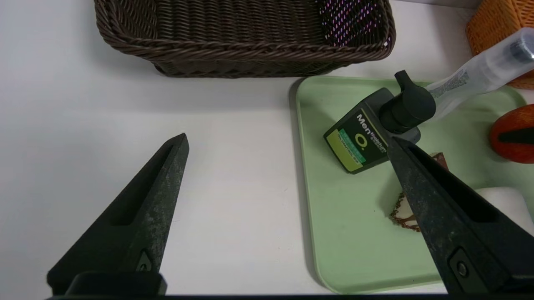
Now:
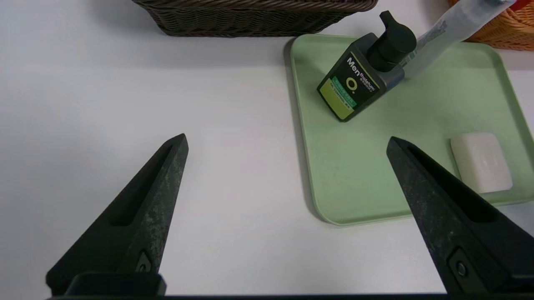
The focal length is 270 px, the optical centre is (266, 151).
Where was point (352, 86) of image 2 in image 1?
[361, 143]
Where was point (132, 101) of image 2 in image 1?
[124, 149]
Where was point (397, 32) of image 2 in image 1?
[413, 97]
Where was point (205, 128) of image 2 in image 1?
[200, 180]
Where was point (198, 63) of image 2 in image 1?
[197, 106]
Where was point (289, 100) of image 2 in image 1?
[293, 148]
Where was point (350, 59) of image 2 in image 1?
[360, 116]
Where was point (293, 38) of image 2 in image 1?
[299, 79]
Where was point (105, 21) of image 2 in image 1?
[101, 61]
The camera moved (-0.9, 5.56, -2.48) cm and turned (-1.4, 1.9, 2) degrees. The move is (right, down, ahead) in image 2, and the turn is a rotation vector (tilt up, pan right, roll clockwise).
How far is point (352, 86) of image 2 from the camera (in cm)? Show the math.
In image 1: (361, 143)
Lens distortion: small
With the camera's turn undone = (361, 143) rotated by (1.4, -1.9, -2) degrees = (351, 133)
Parallax in y = 133 − 86 = 47 px
Pixels from centre = 133 − 151 = -18 px
Depth = (focal length × move down − pixels from centre × move ahead) ÷ parallax = (270 × 5.56 − (-18) × (-2.48)) ÷ 47 = (1501.2 − 44.64) ÷ 47 = 1456.56 ÷ 47 = 31.0 cm
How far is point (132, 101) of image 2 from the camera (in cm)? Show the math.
In image 1: (124, 149)
Lens distortion: small
With the camera's turn undone = (124, 149) rotated by (1.4, -1.9, -2) degrees = (112, 148)
Parallax in y = 148 − 101 = 47 px
Pixels from centre = 148 − 151 = -3 px
Depth = (focal length × move down − pixels from centre × move ahead) ÷ parallax = (270 × 5.56 − (-3) × (-2.48)) ÷ 47 = (1501.2 − 7.44) ÷ 47 = 1493.76 ÷ 47 = 31.8 cm
